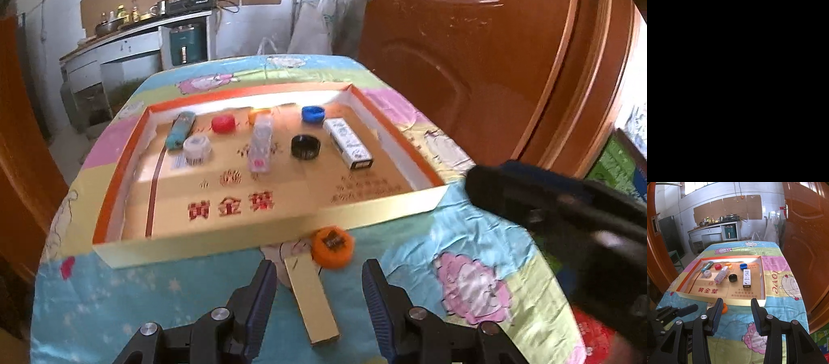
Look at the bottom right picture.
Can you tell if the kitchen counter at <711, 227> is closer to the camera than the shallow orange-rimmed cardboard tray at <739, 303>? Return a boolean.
false
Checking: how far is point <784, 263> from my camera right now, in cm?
36.4 cm
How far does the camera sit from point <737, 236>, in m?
1.657 m
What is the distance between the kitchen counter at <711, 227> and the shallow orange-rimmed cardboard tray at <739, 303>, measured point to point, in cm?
180.0 cm
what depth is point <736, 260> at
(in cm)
39.8 cm
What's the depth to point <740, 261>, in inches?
15.7 in
